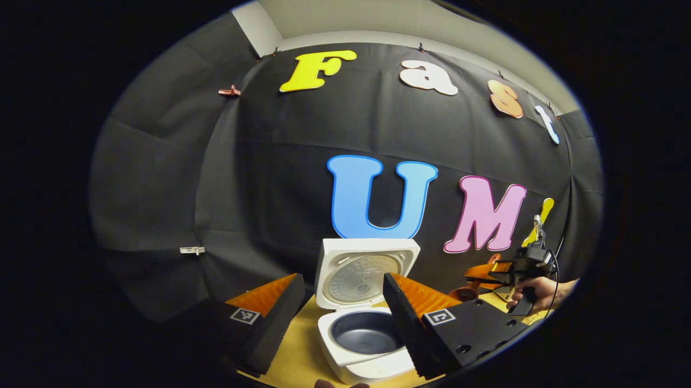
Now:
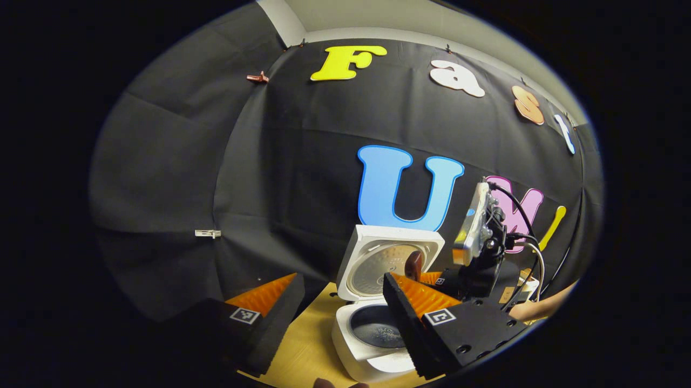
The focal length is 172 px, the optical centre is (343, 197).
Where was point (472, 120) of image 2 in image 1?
[444, 120]
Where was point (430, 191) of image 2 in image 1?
[403, 197]
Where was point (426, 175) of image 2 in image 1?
[398, 181]
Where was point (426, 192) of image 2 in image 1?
[399, 198]
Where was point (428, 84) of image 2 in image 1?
[398, 86]
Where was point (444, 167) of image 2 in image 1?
[416, 171]
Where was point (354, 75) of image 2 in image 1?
[322, 83]
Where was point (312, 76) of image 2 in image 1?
[281, 87]
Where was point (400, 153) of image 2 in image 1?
[369, 161]
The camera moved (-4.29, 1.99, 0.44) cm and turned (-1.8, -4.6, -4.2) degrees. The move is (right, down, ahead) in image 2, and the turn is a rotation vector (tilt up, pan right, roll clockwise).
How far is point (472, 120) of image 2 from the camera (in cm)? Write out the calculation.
Match in image 1: (444, 120)
Lens distortion: too large to triangulate
Depth ≈ 40.9 cm
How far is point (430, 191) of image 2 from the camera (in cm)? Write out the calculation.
Match in image 1: (403, 197)
Lens distortion: too large to triangulate
Depth ≈ 47.2 cm
